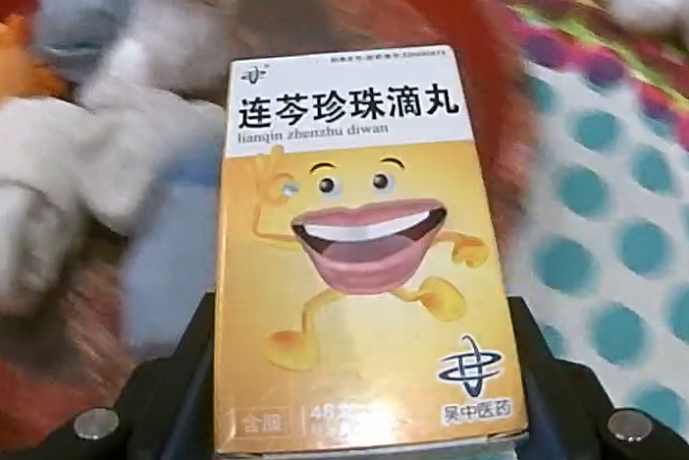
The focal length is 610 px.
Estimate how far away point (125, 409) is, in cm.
7.7
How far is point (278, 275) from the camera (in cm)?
10.0
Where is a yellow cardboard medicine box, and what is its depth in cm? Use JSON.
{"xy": [363, 337], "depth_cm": 9.3}
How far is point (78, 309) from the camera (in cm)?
20.7
